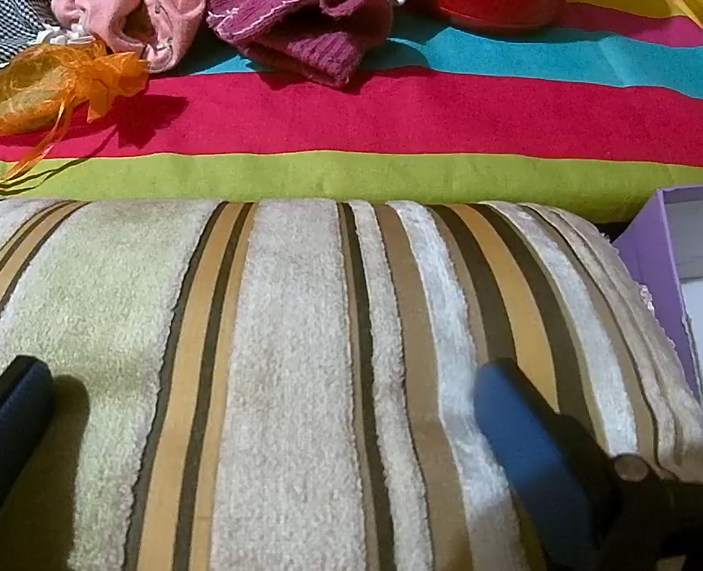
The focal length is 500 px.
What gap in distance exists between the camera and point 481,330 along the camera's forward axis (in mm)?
132

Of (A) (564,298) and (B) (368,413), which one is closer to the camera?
(B) (368,413)

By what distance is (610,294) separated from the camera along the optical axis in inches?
5.73

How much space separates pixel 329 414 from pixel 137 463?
0.043 meters

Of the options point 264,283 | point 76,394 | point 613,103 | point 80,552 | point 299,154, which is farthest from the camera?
point 613,103

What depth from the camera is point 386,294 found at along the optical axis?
13.8 cm

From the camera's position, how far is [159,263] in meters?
0.141

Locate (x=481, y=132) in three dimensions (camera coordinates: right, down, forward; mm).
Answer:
(72, -80, 258)

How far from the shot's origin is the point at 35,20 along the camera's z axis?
0.809ft

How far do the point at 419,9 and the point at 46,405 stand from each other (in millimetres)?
313

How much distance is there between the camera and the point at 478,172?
9.67 inches

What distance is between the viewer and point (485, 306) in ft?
0.451

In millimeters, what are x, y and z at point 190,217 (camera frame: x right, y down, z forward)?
(-53, -22, 160)

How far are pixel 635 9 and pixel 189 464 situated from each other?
1.496 ft

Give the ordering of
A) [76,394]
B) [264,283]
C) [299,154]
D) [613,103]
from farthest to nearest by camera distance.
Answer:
[613,103]
[299,154]
[264,283]
[76,394]

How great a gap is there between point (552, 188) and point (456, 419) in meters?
0.174

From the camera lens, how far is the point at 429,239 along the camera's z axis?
0.159m

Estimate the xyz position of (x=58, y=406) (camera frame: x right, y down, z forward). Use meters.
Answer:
(-0.068, 0.031, 0.103)

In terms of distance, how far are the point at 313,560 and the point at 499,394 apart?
2.07 inches

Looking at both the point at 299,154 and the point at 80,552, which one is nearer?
the point at 80,552

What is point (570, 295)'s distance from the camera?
14.2 cm

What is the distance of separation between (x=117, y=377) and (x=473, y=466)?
8.5 centimetres
